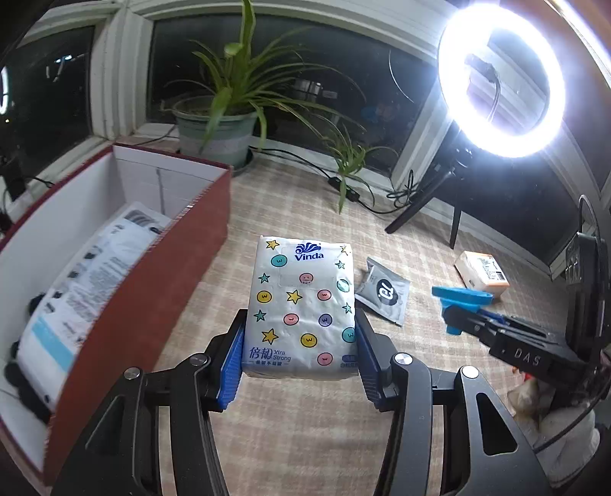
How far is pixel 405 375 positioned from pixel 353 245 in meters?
0.277

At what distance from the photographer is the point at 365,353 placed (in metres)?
0.084

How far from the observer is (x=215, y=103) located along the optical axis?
209 millimetres

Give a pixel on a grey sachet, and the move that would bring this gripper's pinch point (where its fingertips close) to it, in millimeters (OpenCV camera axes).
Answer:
(384,292), offset (108, 12, 150)

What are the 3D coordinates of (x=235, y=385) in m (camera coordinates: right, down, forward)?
(-0.026, 0.052, 0.080)

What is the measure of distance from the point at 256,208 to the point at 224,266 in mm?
119

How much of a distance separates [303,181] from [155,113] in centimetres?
41.7

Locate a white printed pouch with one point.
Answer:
(80,282)

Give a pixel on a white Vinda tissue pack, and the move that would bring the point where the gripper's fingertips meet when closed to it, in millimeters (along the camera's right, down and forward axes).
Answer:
(302, 305), offset (1, -12, -29)

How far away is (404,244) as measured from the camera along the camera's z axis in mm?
371

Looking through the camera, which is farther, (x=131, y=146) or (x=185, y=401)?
(x=131, y=146)

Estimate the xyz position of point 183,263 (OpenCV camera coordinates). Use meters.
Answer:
(-0.097, 0.007, 0.176)

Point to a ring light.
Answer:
[500, 76]

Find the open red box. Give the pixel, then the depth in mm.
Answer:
(153,282), 135 mm

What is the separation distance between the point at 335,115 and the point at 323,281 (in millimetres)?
384

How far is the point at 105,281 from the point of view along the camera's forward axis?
0.506 ft

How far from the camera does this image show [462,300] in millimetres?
169

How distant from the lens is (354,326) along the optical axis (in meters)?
0.099

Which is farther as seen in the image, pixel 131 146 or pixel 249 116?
pixel 249 116

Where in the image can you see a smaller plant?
[346,160]

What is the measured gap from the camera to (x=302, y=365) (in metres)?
0.089

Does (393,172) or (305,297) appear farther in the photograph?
(393,172)

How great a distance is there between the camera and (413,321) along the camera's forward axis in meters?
0.267
